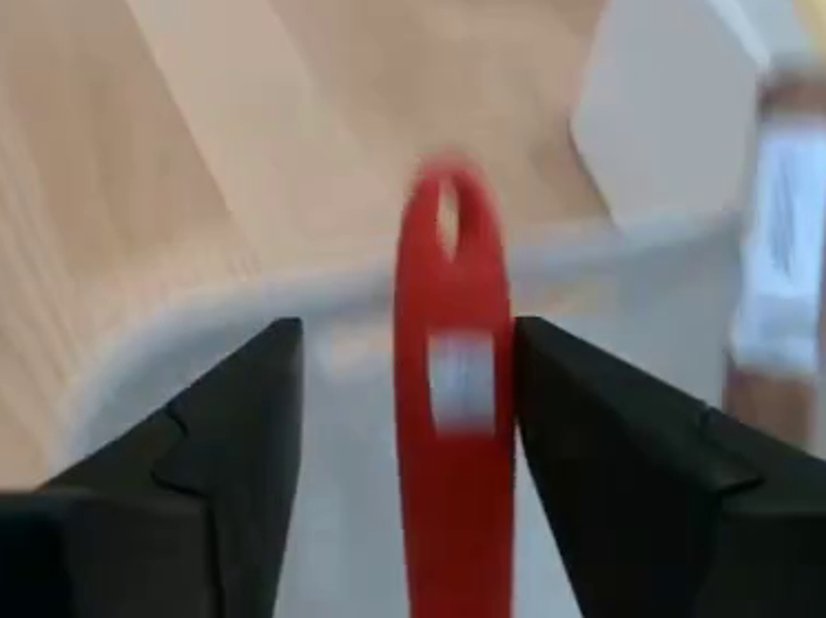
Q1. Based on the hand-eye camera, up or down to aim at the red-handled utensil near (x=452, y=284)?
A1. up

